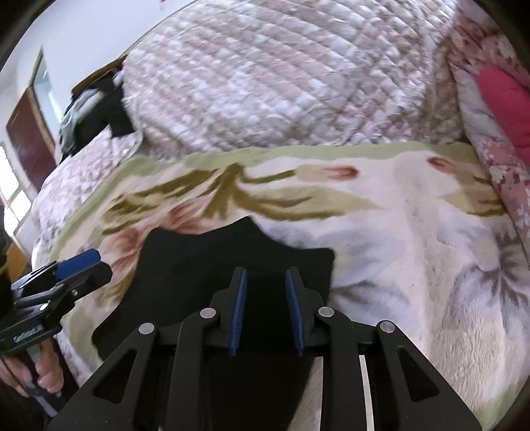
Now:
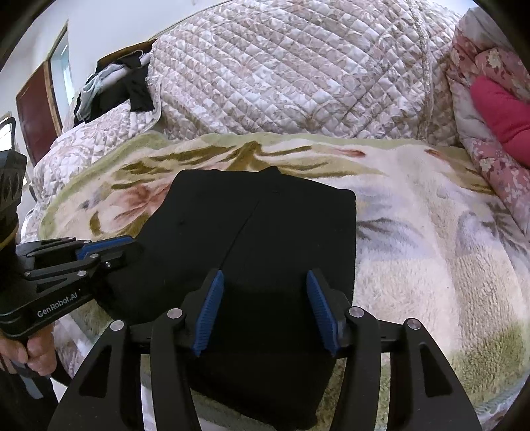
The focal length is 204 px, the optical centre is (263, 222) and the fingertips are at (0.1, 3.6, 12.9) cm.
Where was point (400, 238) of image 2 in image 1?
[380, 312]
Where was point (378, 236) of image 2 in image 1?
[355, 310]
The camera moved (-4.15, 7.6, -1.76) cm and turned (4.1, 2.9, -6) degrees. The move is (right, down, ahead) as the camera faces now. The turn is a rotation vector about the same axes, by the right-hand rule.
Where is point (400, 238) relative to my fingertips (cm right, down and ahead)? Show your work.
Same point in image 1: (380, 312)
Lens distortion: too large to triangulate
Estimated depth ≈ 15.0 cm
Right of the camera ≈ 12.1 cm
Down from the camera ≈ 1.4 cm
Offset = (right, down, depth) − fingertips = (12.1, 1.4, 15.0) − (0.1, 3.6, 12.9) = (12.0, -2.2, 2.1) cm
Between the fingers? no
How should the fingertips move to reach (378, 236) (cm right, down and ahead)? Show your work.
Same point in image 1: (355, 310)
Lens distortion: too large to triangulate
Estimated depth ≈ 15.8 cm
Right of the camera ≈ 10.1 cm
Down from the camera ≈ 1.2 cm
Offset = (right, down, depth) − fingertips = (10.1, 1.2, 15.8) − (0.1, 3.6, 12.9) = (10.0, -2.4, 2.9) cm
Between the fingers? no
